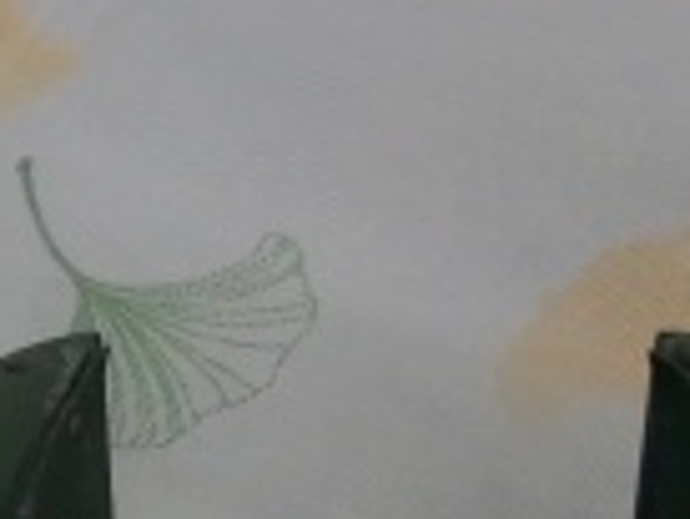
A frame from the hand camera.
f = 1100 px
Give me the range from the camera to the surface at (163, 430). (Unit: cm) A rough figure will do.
approx. 15 centimeters
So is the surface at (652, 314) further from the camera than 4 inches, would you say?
yes
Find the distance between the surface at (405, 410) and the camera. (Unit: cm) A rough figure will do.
approx. 15 centimeters
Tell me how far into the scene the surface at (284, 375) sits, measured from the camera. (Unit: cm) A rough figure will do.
approx. 16 centimeters
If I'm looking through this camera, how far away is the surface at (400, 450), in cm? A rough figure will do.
approx. 15 centimeters
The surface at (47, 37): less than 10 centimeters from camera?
no
